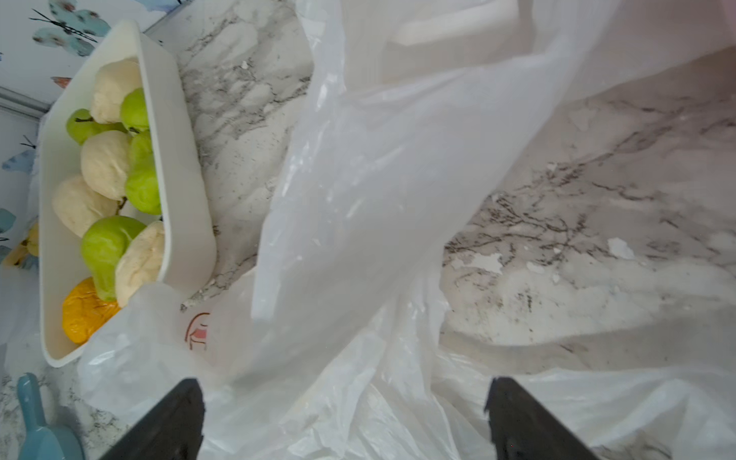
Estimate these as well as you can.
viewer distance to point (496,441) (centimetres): 9.9
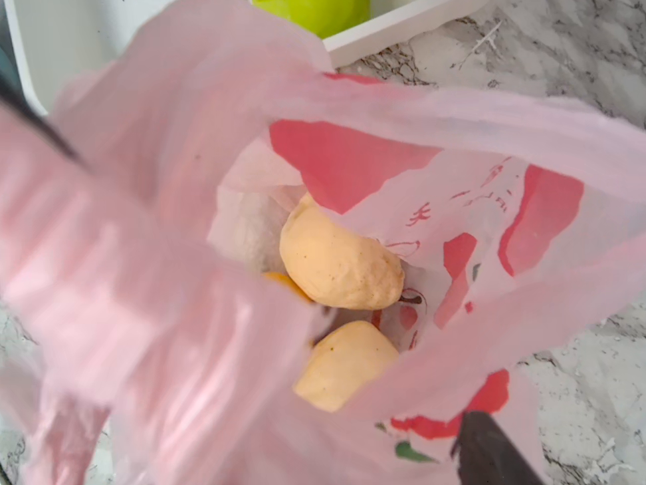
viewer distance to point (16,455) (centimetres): 35.9
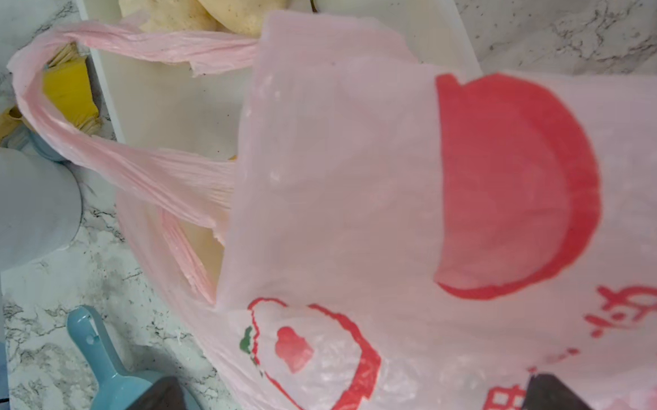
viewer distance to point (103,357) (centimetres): 37.3
